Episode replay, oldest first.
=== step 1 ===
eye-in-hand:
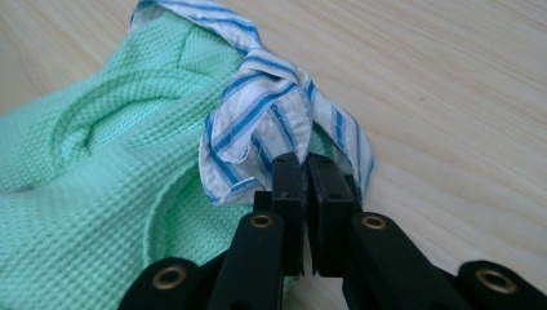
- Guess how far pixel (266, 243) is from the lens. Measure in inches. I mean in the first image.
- about 2.4 inches
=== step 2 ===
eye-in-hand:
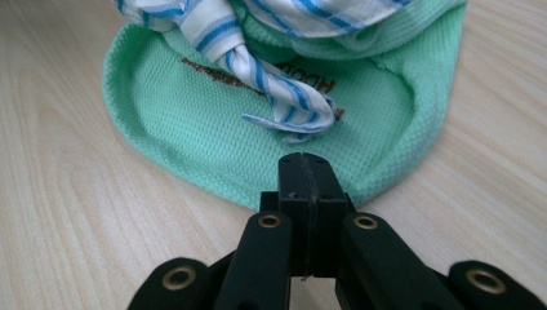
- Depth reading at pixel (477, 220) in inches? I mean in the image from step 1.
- about 4.8 inches
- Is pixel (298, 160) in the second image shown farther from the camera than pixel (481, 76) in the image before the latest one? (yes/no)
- no
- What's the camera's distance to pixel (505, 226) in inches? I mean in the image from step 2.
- about 4.2 inches
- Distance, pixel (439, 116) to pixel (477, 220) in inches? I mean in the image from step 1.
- about 2.1 inches
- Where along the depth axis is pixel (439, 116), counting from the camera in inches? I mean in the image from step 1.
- about 5.7 inches
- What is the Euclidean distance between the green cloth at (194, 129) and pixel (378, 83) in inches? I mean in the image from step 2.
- about 3.8 inches
